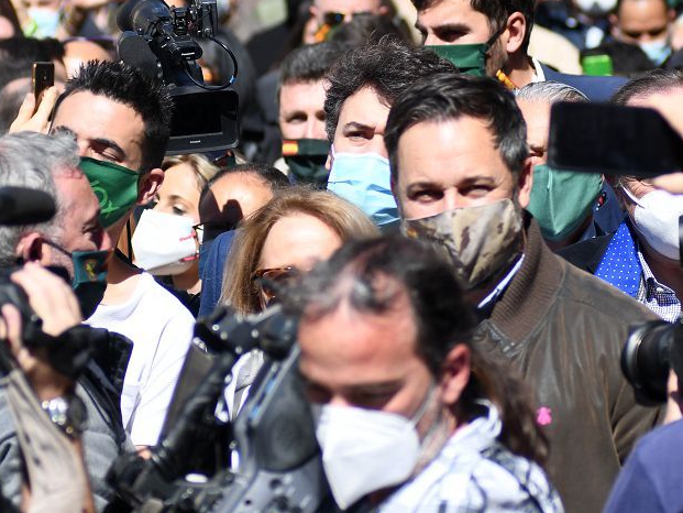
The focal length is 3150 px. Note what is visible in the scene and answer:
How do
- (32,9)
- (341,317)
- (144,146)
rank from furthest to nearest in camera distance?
(32,9) > (144,146) > (341,317)

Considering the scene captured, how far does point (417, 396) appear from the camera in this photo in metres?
4.98

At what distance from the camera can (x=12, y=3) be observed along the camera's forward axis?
19056 millimetres

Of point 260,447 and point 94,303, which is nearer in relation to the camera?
point 260,447

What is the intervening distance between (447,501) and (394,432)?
135mm

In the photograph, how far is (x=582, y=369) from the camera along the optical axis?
672 cm

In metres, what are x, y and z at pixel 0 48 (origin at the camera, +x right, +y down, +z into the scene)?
(-1.49, -0.91, 13.84)

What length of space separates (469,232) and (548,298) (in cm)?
26

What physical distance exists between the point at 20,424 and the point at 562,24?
47.0 feet

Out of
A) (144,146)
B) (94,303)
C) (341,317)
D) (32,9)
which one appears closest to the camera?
(341,317)

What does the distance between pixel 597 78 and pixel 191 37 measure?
143cm

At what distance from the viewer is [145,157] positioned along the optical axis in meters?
8.89

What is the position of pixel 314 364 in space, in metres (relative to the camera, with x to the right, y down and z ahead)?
(-0.04, 0.17, 4.90)

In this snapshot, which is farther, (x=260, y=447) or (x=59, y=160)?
(x=59, y=160)

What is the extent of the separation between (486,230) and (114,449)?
96cm

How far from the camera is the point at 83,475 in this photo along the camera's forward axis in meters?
5.02

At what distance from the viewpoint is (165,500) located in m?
5.08

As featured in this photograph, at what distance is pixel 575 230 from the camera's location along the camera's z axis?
9297 millimetres

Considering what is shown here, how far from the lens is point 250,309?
787 centimetres

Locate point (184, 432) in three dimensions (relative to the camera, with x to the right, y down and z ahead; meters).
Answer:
(-0.26, 0.29, 5.15)

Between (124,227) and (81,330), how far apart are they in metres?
3.69

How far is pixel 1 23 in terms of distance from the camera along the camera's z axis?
57.5 feet

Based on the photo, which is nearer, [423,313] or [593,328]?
[423,313]
